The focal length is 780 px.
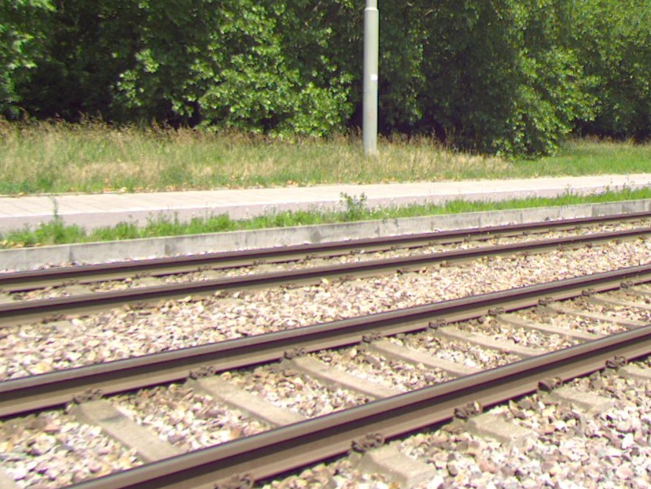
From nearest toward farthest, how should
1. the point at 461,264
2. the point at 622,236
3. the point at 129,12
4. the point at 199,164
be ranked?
1. the point at 461,264
2. the point at 622,236
3. the point at 199,164
4. the point at 129,12

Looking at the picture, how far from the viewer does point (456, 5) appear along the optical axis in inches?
993

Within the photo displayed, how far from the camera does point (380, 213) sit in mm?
10658

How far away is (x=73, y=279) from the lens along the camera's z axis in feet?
24.0

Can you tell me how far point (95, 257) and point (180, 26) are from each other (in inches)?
801

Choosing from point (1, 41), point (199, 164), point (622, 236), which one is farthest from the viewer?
point (1, 41)

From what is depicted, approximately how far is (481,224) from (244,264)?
456cm

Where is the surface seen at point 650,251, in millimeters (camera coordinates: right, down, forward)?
(3908, 100, 9110)

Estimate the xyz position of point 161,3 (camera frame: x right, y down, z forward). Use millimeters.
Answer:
(-4728, -6711, 22575)

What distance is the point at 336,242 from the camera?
9.74 m

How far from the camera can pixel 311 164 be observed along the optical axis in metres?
16.8

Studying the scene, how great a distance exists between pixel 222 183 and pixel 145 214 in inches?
163

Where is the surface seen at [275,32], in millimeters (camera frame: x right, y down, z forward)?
(-1640, -6783, 25767)

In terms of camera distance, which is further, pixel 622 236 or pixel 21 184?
pixel 21 184

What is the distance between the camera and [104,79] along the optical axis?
2777 cm

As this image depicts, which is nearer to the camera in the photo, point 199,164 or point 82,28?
point 199,164

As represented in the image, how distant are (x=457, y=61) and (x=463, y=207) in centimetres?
1845

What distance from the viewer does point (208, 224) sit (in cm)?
926

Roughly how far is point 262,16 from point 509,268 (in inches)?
770

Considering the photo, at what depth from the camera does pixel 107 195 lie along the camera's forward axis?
12766 millimetres

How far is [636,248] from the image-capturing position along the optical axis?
914 centimetres

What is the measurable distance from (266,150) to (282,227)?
8075 mm
